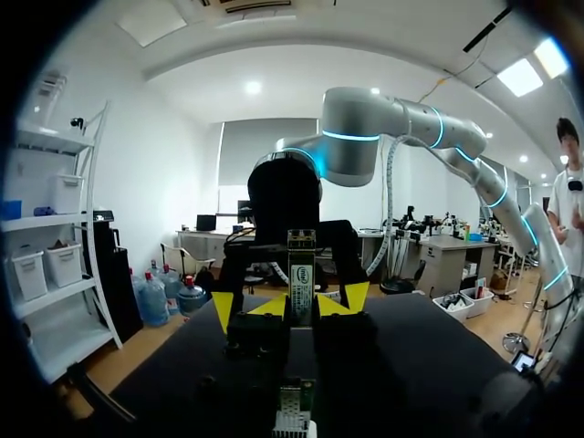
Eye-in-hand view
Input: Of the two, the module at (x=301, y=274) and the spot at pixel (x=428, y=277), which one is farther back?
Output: the spot at pixel (x=428, y=277)
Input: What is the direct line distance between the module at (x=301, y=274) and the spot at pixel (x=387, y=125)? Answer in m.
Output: 0.29 metres
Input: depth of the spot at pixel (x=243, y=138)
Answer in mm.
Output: 2890 millimetres
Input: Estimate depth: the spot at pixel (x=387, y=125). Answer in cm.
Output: 27 centimetres
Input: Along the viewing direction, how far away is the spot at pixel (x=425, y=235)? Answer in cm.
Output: 180 centimetres
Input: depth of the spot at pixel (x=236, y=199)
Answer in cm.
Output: 296 centimetres
